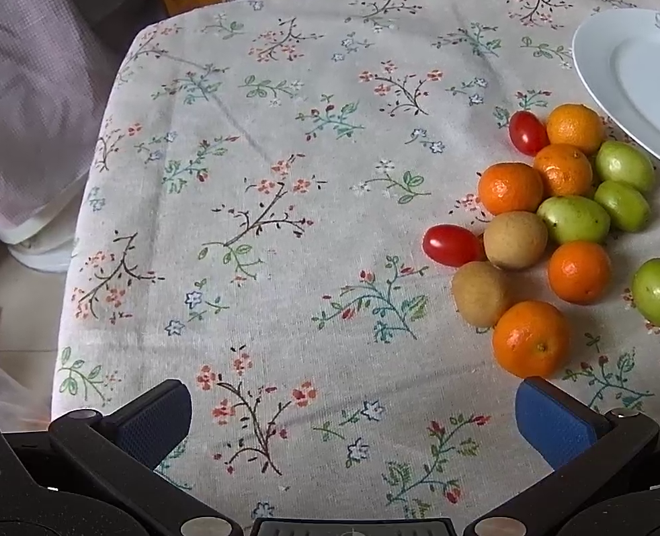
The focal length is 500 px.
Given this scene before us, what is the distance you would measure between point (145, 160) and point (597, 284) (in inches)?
10.30

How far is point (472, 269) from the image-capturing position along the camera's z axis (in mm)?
207

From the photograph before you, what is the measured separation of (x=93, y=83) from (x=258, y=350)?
1.382ft

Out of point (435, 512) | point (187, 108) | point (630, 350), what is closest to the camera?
point (435, 512)

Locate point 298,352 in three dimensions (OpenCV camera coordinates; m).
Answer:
(-0.014, 0.037, 0.218)

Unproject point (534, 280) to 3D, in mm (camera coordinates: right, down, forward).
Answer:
(94, 6, 218)

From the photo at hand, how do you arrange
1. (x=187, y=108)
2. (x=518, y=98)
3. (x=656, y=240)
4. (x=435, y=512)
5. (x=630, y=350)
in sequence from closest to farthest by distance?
(x=435, y=512)
(x=630, y=350)
(x=656, y=240)
(x=518, y=98)
(x=187, y=108)

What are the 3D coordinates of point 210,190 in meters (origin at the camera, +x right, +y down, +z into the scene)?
(-0.068, -0.044, 0.276)

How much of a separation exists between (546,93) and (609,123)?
45mm

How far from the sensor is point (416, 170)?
0.266 metres

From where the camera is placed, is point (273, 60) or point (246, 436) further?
point (273, 60)

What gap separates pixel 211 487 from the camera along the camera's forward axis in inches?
7.43

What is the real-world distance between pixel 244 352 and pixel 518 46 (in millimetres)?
276

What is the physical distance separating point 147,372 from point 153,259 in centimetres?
6.4

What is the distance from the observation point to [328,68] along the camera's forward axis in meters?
0.322

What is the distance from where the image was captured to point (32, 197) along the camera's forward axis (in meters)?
0.528

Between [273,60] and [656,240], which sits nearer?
[656,240]

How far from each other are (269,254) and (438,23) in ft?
0.731

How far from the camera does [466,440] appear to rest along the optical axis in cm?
18.7

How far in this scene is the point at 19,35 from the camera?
40.5cm

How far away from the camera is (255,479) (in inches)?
7.45

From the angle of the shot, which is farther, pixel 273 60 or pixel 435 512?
pixel 273 60

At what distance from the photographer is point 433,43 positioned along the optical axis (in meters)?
0.319
